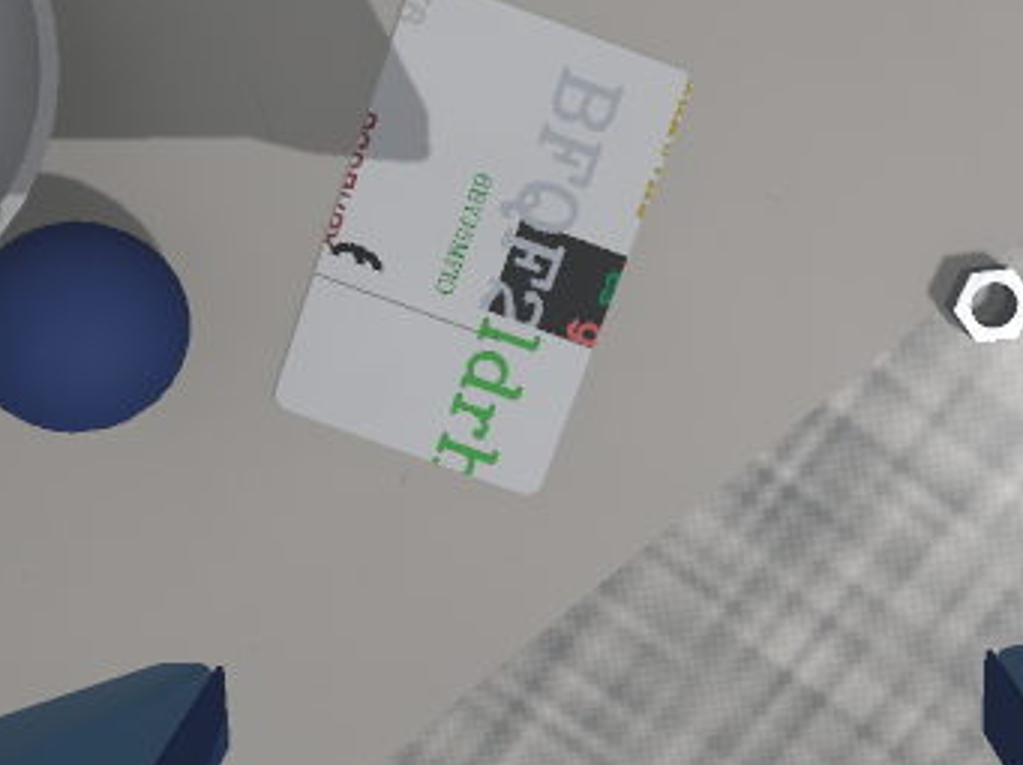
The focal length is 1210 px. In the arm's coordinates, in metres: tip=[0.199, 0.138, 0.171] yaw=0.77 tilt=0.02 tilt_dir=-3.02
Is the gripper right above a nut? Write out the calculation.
Nut: at (1006, 319)
Going straight down, the gripper lands at: (608, 371)
Error right in the image ≈ 0.074 m
Error up in the image ≈ 0.010 m
Image right, in the arm's axes = (cos(yaw), sin(yaw)) = (cos(0.77), sin(0.77)) = (0.718, 0.696)
Image up, in the arm's axes = (-sin(yaw), cos(yaw)) = (-0.696, 0.718)
Move = error right * image right + error up * image up = 0.074 * (0.718, 0.696) + 0.010 * (-0.696, 0.718) = (0.046, 0.059) m
Target = tip + move = (0.199, 0.138) + (0.046, 0.059) = (0.245, 0.197) m
Distance to move = sqrt(0.046^2 + 0.059^2) = 0.075 m
Lined up (within 0.02 m)? 0.075 >= 0.02, so no
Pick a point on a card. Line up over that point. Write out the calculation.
Card: at (481, 235)
Going straight down, the gripper lands at: (608, 371)
Error right in the image ≈ -0.023 m
Error up in the image ≈ 0.027 m
Image right, in the arm's axes = (cos(yaw), sin(yaw)) = (cos(0.77), sin(0.77)) = (0.718, 0.696)
Image up, in the arm's axes = (-sin(yaw), cos(yaw)) = (-0.696, 0.718)
Move = error right * image right + error up * image up = -0.023 * (0.718, 0.696) + 0.027 * (-0.696, 0.718) = (-0.035, 0.003) m
Target = tip + move = (0.199, 0.138) + (-0.035, 0.003) = (0.164, 0.141) m
Distance to move = sqrt((-0.035)^2 + 0.003^2) = 0.035 m
Lined up already (within 0.02 m)? 0.035 >= 0.02, so no
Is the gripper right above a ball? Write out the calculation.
Ball: at (76, 325)
Going straight down, the gripper lands at: (608, 371)
Error right in the image ≈ -0.085 m
Error up in the image ≈ 0.017 m
Image right, in the arm's axes = (cos(yaw), sin(yaw)) = (cos(0.77), sin(0.77)) = (0.718, 0.696)
Image up, in the arm's axes = (-sin(yaw), cos(yaw)) = (-0.696, 0.718)
Move = error right * image right + error up * image up = -0.085 * (0.718, 0.696) + 0.017 * (-0.696, 0.718) = (-0.073, -0.047) m
Target = tip + move = (0.199, 0.138) + (-0.073, -0.047) = (0.126, 0.091) m
Distance to move = sqrt((-0.073)^2 + (-0.047)^2) = 0.087 m
Lined up (within 0.02 m)? 0.087 >= 0.02, so no
